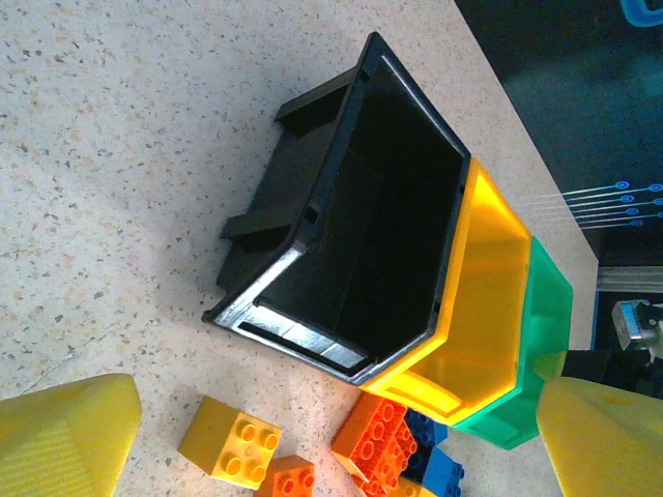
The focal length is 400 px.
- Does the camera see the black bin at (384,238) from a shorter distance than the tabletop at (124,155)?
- No.
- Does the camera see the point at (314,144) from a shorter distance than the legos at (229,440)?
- No.
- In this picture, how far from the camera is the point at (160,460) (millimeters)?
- I'd say 211 mm.
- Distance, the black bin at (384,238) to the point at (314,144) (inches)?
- I'd say 4.2 in.
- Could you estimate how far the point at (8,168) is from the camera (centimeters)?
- The depth is 17.4 cm.
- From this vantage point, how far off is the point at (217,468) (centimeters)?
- The point at (217,468) sits about 19.2 cm away.
